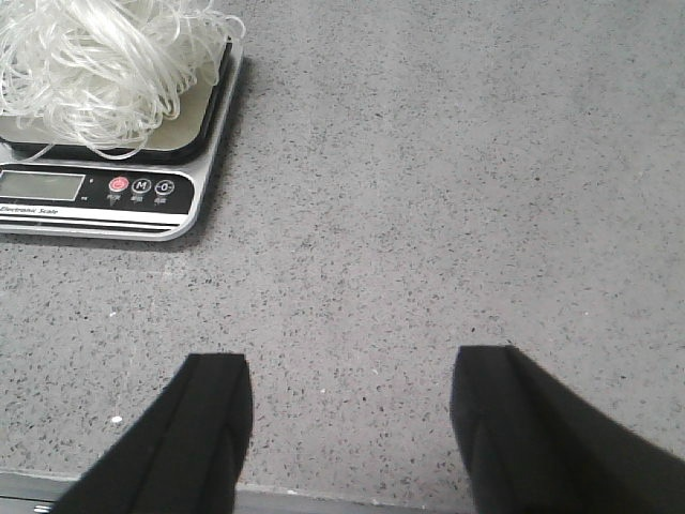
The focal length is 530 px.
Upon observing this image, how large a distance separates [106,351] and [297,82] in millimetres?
254

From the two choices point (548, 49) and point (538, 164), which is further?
point (548, 49)

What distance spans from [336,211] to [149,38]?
0.507 feet

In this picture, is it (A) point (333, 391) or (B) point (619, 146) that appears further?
(B) point (619, 146)

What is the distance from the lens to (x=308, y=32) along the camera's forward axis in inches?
18.67

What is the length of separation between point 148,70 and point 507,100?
0.887 feet

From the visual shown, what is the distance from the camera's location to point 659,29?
0.484 m

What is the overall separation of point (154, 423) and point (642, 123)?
42.7 cm

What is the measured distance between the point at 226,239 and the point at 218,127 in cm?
8.4

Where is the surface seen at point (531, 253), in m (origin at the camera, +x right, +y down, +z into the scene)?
(0.122, 0.005, 0.335)

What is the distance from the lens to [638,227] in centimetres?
34.8

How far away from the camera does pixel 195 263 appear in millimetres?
327

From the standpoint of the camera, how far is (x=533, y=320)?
0.307 meters

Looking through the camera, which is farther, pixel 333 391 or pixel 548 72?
pixel 548 72

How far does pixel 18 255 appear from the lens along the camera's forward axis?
330 millimetres

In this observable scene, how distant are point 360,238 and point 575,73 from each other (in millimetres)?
252

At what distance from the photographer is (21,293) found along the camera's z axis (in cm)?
31.3

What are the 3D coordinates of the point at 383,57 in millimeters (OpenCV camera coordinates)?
(38, -161, 454)

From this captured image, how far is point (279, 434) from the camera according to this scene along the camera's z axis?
26.7 cm

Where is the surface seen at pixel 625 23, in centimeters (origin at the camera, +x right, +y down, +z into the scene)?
(26.4, -20.4, 48.9)

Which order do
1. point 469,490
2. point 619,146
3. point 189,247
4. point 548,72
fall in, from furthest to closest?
point 548,72 → point 619,146 → point 189,247 → point 469,490

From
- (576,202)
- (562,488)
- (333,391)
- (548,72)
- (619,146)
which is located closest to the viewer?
(562,488)

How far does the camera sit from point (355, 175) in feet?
1.221
